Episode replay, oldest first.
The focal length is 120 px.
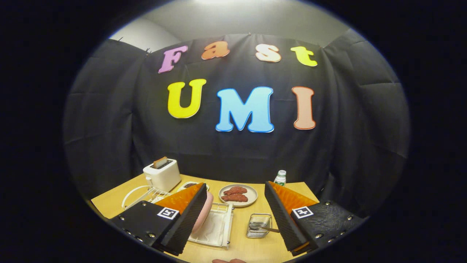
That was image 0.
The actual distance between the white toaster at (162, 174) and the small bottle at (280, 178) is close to 569 mm.
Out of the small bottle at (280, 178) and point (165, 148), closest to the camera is the small bottle at (280, 178).
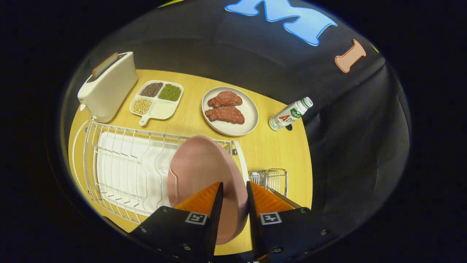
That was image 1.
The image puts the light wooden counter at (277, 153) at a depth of 439 mm.
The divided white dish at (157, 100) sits 311 mm from the camera.
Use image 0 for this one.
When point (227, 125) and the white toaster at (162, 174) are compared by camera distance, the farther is point (227, 125).
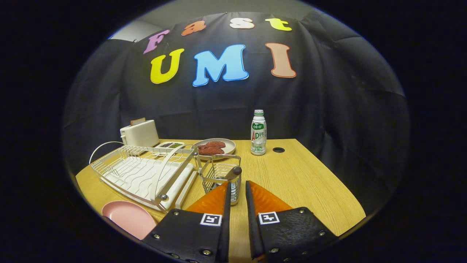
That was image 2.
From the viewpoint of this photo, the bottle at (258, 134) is 450 mm away.
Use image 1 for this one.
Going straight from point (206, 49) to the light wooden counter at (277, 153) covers 524 mm.
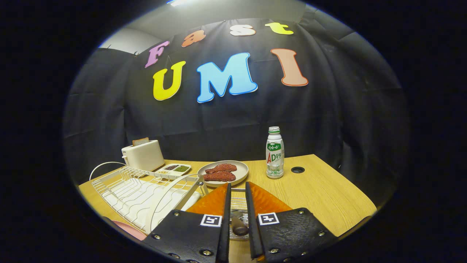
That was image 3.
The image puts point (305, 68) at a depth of 498 mm.
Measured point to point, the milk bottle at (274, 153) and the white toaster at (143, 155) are 570 mm apart.
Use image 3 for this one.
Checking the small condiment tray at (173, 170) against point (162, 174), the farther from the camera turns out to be the small condiment tray at (173, 170).
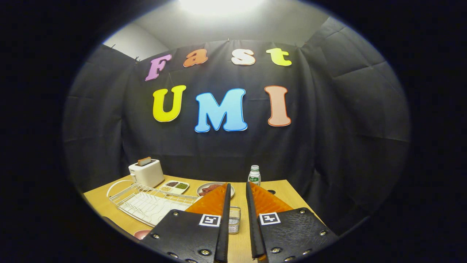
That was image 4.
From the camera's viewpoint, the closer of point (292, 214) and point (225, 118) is point (292, 214).
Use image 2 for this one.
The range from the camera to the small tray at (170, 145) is 573 mm.
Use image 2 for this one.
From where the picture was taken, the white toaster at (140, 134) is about 461 mm away.
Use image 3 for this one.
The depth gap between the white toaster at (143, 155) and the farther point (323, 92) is 78 mm.
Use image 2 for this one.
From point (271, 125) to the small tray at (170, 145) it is 581 mm.
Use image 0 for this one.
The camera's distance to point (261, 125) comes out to 683 mm.
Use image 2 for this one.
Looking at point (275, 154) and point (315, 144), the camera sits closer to point (275, 154).
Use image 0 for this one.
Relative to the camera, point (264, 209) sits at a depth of 447 mm.
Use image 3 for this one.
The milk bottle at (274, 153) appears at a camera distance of 366 mm.
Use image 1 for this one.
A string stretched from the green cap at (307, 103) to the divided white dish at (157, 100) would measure 481 mm.
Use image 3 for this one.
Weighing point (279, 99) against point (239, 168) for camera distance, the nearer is point (239, 168).
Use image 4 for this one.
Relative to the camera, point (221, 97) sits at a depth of 733 mm.
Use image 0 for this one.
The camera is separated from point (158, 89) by 733 mm.
